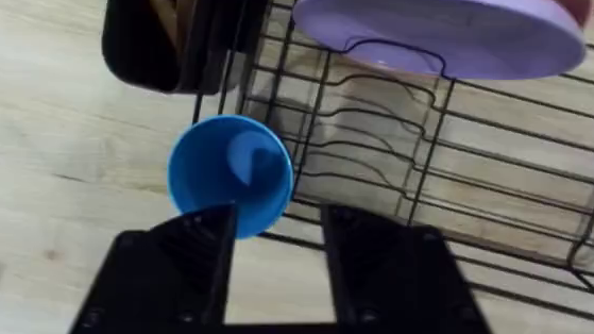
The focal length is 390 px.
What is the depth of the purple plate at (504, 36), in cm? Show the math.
Physical span ≈ 17.6 cm
Edges: (311, 37), (581, 37)
Span in the image = 581 - 311 = 270 px
Distance from the camera = focal length * physical span / span in the image = 390 * 17.6 / 270 = 25.4 cm
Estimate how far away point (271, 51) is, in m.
0.35
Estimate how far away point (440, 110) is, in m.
0.35
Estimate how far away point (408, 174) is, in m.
0.37
